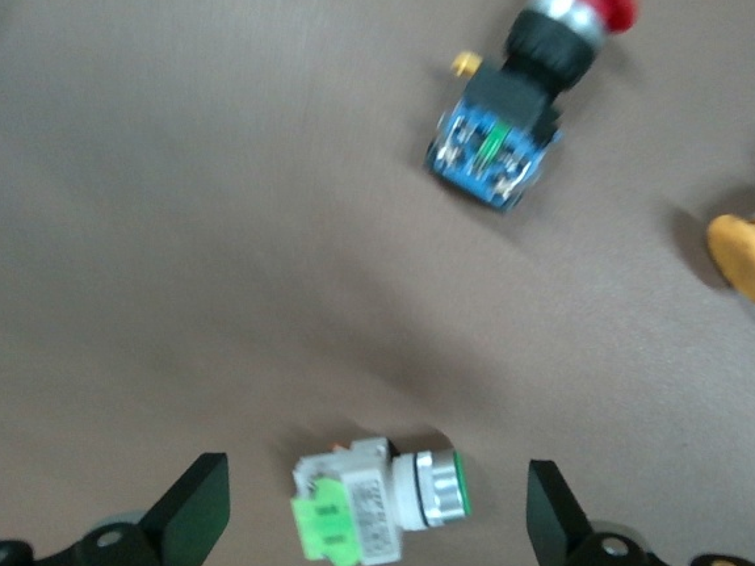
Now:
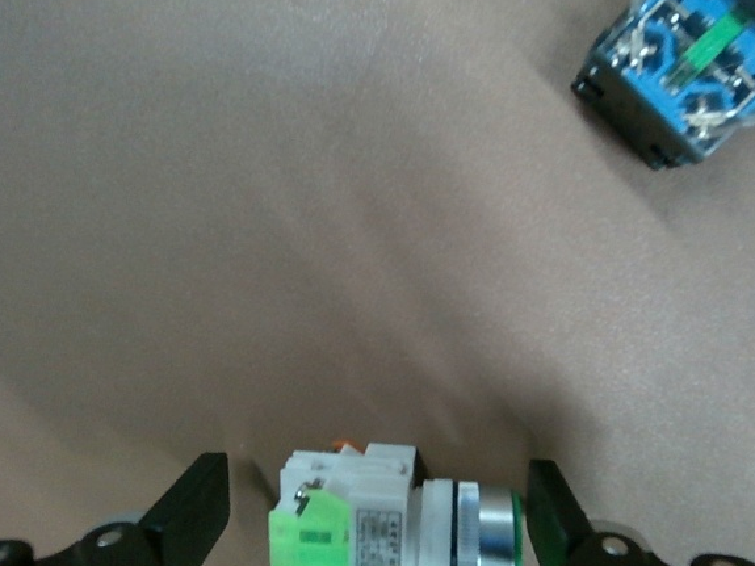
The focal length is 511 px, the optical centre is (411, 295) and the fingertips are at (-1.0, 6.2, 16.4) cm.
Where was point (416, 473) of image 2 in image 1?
[389, 454]
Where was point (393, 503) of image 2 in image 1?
[372, 475]
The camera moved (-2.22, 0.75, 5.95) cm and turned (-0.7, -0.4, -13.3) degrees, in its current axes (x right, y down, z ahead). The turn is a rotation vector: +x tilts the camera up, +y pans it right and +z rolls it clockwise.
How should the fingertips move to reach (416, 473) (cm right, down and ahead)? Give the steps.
In image 1: (389, 454)
Lens distortion: small
With the camera's turn undone = (389, 454) rotated by (0.7, 0.4, 13.3) degrees = (357, 438)
Disparity in x = 357 - 416 = -59 px
Pixels from centre = 357 - 411 = -54 px
Depth = (focal length * move right - pixels from centre * move ahead) / disparity = (511 * (-2.22) - (-54) * 5.95) / (-59) = (-1134.42 - (-321.3)) / (-59) = -813.12 / (-59) = 13.8 cm
Right of the camera = (x - centre x) * depth / focal length = (416 - 411) * 13.8 / 511 = 0.1 cm
Down from the camera = (y - centre y) * depth / focal length = (473 - 295) * 13.8 / 511 = 4.8 cm
Offset = (right, down, depth) - fingertips = (0.1, 4.8, 13.8) - (-1.0, 6.2, 16.4) = (1.1, -1.4, -2.6) cm
Between the fingers? maybe
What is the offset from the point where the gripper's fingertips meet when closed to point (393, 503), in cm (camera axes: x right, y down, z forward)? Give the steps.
In image 1: (372, 475)
Lens distortion: small
With the camera's turn undone = (372, 475) rotated by (0.7, 0.4, 13.3) degrees = (336, 455)
Disparity in x = 336 - 393 = -57 px
Pixels from centre = 336 - 411 = -75 px
Depth = (focal length * move right - pixels from centre * move ahead) / disparity = (511 * (-2.22) - (-75) * 5.95) / (-57) = (-1134.42 - (-446.25)) / (-57) = -688.17 / (-57) = 12.1 cm
Right of the camera = (x - centre x) * depth / focal length = (393 - 411) * 12.1 / 511 = -0.4 cm
Down from the camera = (y - centre y) * depth / focal length = (503 - 295) * 12.1 / 511 = 4.9 cm
Offset = (right, down, depth) - fingertips = (-0.4, 4.9, 12.1) - (-1.0, 6.2, 16.4) = (0.6, -1.3, -4.3) cm
Between the fingers? maybe
